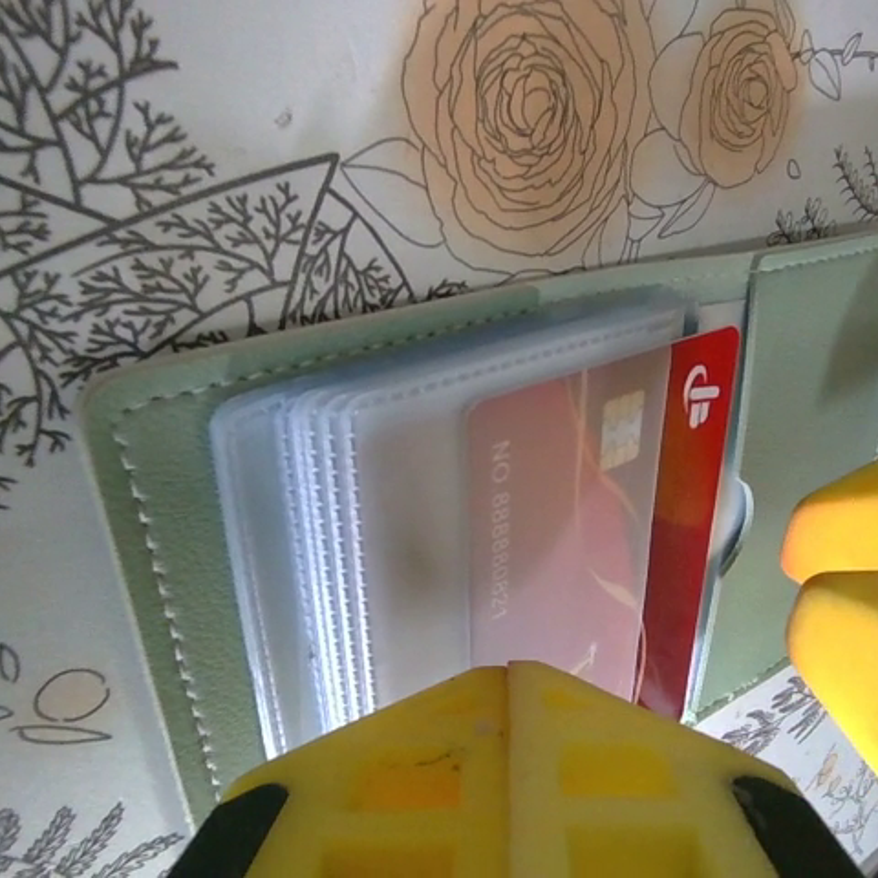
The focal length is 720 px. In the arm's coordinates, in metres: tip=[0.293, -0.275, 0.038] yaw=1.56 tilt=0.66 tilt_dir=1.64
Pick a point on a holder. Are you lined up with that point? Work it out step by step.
Holder: at (820, 364)
Spot straight below the gripper: (476, 670)
Gap right in the picture ≈ 0.095 m
Gap up in the picture ≈ 0.024 m
Picture right, in the arm's axes = (cos(yaw), sin(yaw)) = (cos(1.56), sin(1.56)) = (0.011, 1.000)
Picture up, in the arm's axes = (-sin(yaw), cos(yaw)) = (-1.000, 0.011)
Move = gap right · picture right + gap up · picture up = 0.095 · (0.011, 1.000) + 0.024 · (-1.000, 0.011) = (-0.023, 0.095) m
Target = tip + move = (0.293, -0.275) + (-0.023, 0.095) = (0.270, -0.180) m
Distance to move = √((-0.023)² + 0.095²) = 0.098 m
Lined up (within 0.02 m)? 0.098 ≥ 0.02, so no
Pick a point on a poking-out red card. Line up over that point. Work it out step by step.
Poking-out red card: at (695, 531)
Spot straight below the gripper: (476, 670)
Gap right in the picture ≈ 0.049 m
Gap up in the picture ≈ 0.004 m
Picture right, in the arm's axes = (cos(yaw), sin(yaw)) = (cos(1.56), sin(1.56)) = (0.011, 1.000)
Picture up, in the arm's axes = (-sin(yaw), cos(yaw)) = (-1.000, 0.011)
Move = gap right · picture right + gap up · picture up = 0.049 · (0.011, 1.000) + 0.004 · (-1.000, 0.011) = (-0.003, 0.049) m
Target = tip + move = (0.293, -0.275) + (-0.003, 0.049) = (0.290, -0.226) m
Distance to move = √((-0.003)² + 0.049²) = 0.049 m
Lined up before the move (within 0.02 m)? 0.049 ≥ 0.02, so no
